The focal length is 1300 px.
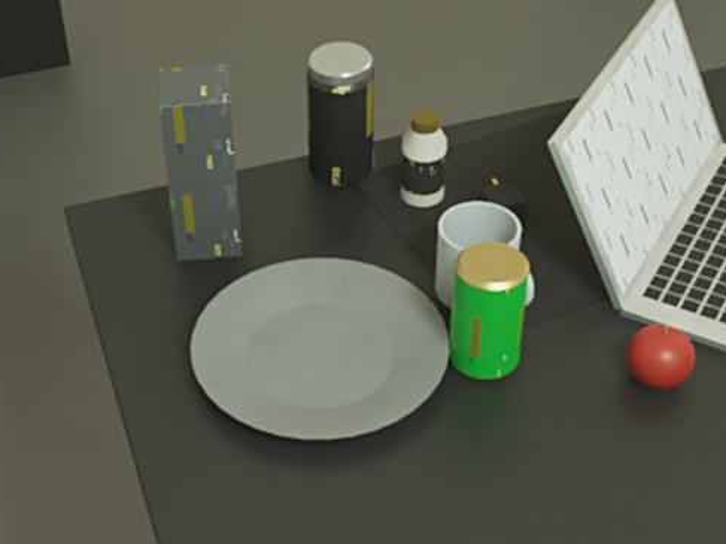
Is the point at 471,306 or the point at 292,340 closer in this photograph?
the point at 471,306

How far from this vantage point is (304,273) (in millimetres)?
1337

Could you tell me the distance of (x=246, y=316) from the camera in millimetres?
1298

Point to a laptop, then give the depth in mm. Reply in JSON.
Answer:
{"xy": [719, 216], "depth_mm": 1412}

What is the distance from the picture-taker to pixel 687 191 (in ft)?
4.715

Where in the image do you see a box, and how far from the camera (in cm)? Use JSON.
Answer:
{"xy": [200, 161], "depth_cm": 129.3}

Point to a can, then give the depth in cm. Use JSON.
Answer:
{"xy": [488, 309], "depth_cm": 118.1}

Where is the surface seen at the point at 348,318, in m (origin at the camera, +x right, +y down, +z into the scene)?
(-0.015, 0.046, 1.305)

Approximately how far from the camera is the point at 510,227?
131.1 centimetres

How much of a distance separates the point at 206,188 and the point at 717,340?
52.1 centimetres

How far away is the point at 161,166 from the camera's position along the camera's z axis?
9.570ft

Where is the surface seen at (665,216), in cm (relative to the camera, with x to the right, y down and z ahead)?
(31.4, -5.7, 139.1)

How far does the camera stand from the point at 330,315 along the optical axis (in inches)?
51.49

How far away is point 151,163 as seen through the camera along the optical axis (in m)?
2.925

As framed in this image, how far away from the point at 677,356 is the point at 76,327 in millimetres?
1564

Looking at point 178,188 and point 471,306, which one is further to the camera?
point 178,188

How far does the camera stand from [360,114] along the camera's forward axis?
1.408 meters

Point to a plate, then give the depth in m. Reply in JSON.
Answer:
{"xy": [319, 348], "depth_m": 1.272}

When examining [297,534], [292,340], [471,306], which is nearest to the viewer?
[297,534]

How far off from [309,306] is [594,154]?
12.42 inches

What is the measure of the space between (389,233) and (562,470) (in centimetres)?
36.0
